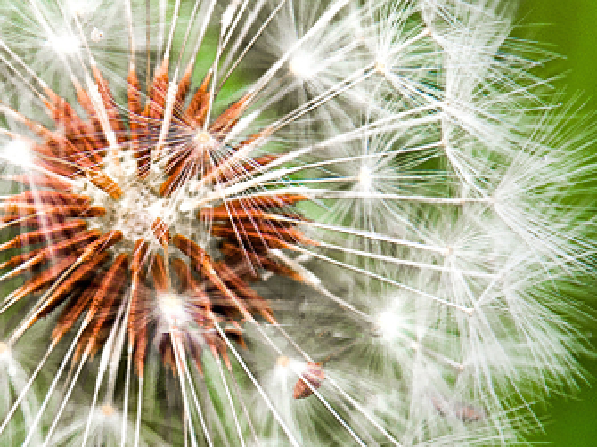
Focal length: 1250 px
Prompt: If I'm looking through this camera, how far away is the spiky center disc?
Response: ~5.7 cm.

Prompt: Please tell me the depth of the surface at (x=66, y=349) as seen from the camera.
Response: ~6.1 cm.

Prompt: Report the depth value at the surface at (x=544, y=0).
Response: ~7.3 cm.

Prompt: What is the depth value of the surface at (x=515, y=207)?
Response: ~5.9 cm.

Prompt: Depth estimate for the surface at (x=302, y=414), please.
Response: ~6.1 cm.

